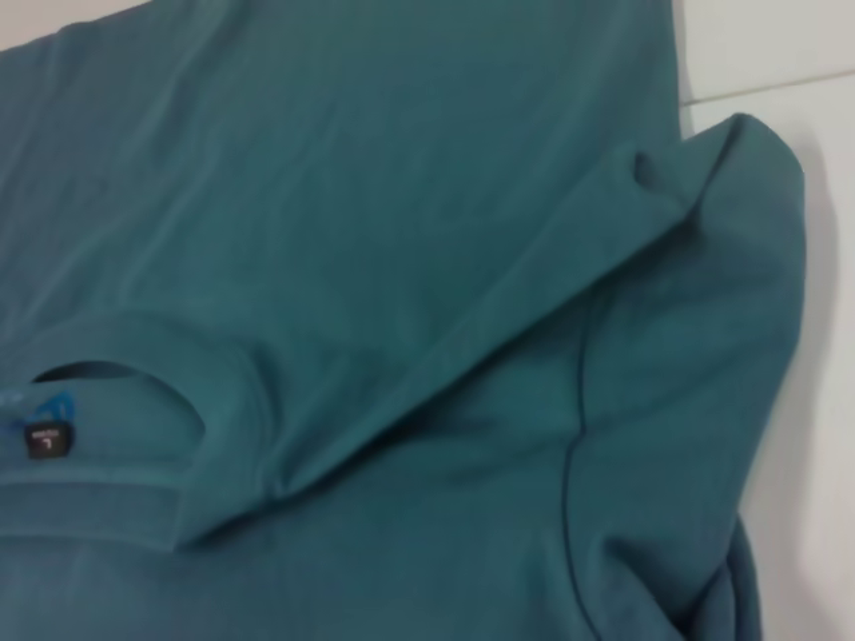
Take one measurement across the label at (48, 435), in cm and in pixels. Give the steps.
Actual size ≈ 1.5 cm
Opposite edges: (48, 421), (48, 458)
Apparent size = 458 - 421 = 37 px
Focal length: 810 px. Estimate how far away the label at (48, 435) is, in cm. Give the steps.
Distance from the camera = focal length * actual size / apparent size = 810 * 1.5 / 37 = 32.8 cm
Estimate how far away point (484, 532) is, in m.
0.232
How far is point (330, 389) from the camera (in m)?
0.280
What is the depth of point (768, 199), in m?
0.257
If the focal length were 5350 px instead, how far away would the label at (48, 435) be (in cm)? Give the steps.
Distance from the camera = focal length * actual size / apparent size = 5350 * 1.5 / 37 = 216.9 cm
